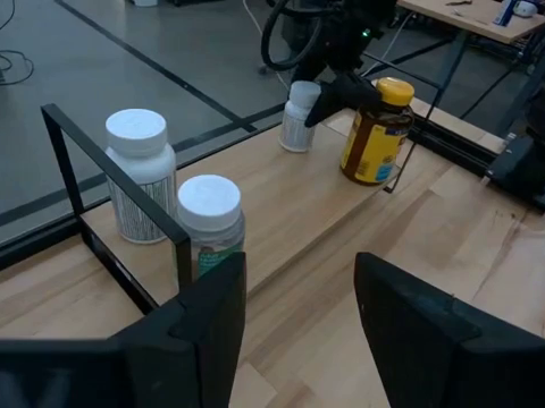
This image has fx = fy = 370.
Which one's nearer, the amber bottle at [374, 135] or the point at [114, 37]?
The amber bottle at [374, 135].
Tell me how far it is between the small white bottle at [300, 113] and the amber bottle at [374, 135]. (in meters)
0.109 m.
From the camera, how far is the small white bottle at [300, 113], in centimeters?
51.3 cm.
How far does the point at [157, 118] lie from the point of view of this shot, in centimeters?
33.7 cm.
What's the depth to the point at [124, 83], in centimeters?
257.7 cm.
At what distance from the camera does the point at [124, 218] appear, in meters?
0.369 m.
